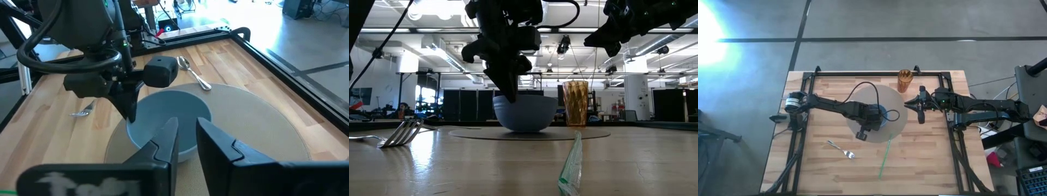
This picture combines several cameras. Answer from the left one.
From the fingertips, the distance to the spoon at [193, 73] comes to 42.6 centimeters.
